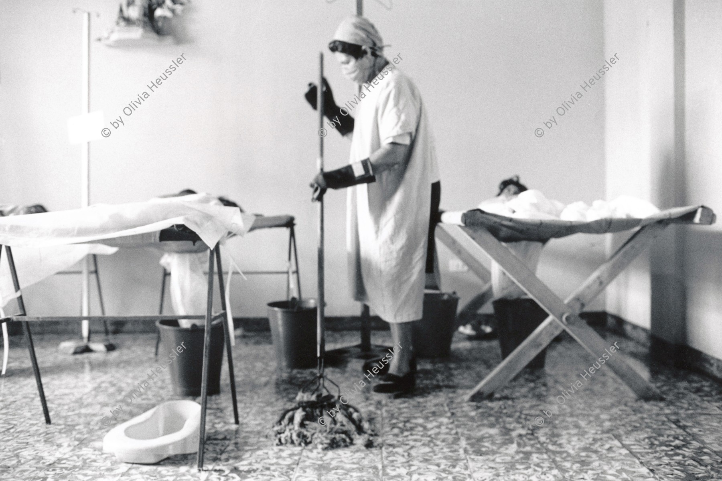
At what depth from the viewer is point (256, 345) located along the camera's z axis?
310 cm

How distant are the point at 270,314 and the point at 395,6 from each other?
1967 mm

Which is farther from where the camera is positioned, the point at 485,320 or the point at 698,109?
the point at 485,320

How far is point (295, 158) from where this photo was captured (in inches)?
135

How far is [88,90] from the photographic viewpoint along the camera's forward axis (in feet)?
10.4

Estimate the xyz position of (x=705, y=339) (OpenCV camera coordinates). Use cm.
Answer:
(141, 40, 235)

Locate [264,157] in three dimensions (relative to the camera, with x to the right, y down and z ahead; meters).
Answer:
(-0.58, -0.49, 3.44)

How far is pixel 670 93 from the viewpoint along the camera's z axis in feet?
8.18

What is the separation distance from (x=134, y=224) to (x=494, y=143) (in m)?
2.36

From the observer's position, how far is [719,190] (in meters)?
2.22

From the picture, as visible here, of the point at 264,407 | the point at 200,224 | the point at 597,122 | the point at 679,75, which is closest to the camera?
the point at 200,224

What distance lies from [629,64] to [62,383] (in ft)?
10.2

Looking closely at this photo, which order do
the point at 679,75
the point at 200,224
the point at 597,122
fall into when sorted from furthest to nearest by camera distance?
the point at 597,122
the point at 679,75
the point at 200,224

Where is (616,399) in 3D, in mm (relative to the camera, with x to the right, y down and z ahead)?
(924, 577, 2082)

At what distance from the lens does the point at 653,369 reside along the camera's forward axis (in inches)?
97.6

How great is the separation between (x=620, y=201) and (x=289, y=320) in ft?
4.76

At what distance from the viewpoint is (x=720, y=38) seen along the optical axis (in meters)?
2.16

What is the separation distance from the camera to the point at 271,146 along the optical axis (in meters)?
3.43

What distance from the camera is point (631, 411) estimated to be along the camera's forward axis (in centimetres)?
196

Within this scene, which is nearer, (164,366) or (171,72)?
(164,366)

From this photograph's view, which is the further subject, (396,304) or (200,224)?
(396,304)

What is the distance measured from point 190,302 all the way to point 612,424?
152 cm

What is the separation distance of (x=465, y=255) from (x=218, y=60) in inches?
72.4
